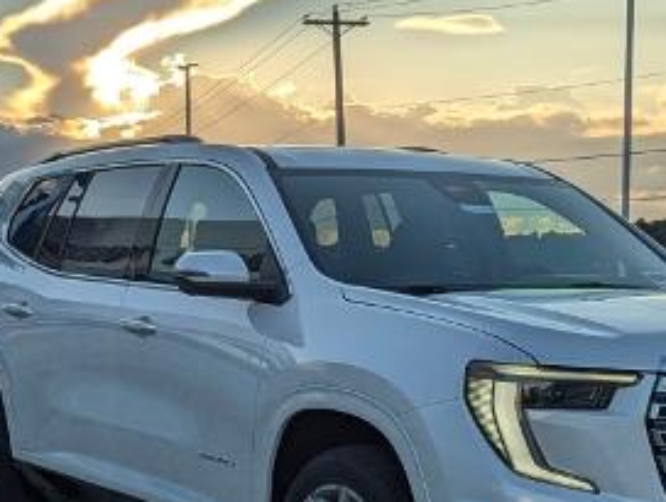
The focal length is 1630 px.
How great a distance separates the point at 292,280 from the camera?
5.51 m

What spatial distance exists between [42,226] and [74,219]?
1.19ft

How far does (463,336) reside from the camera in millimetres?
4689

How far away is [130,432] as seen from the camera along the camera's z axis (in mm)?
6341

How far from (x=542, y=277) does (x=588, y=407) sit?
1.35m

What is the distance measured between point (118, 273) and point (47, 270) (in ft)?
2.38

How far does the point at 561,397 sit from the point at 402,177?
6.37 ft

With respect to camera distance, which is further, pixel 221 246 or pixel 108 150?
pixel 108 150

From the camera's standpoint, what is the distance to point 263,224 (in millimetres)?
5832

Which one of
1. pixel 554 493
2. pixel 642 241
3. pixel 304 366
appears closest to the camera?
pixel 554 493

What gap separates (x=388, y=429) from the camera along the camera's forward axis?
189 inches

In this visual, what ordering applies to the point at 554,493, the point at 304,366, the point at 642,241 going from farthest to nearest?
1. the point at 642,241
2. the point at 304,366
3. the point at 554,493

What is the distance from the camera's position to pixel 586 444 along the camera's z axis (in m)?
4.45

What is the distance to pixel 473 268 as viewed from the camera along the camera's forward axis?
5.78m

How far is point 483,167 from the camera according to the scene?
6630 mm

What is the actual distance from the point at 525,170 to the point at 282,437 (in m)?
1.96

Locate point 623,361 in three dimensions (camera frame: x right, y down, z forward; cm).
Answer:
(80, 31, 449)

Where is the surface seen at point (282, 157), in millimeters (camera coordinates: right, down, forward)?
(-190, -351, 6216)

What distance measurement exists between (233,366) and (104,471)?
115 cm

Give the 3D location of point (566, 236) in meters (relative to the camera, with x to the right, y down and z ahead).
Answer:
(0.90, -0.06, 6.25)

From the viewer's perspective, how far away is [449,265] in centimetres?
573

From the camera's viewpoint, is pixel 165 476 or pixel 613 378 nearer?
pixel 613 378

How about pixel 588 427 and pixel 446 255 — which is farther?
pixel 446 255
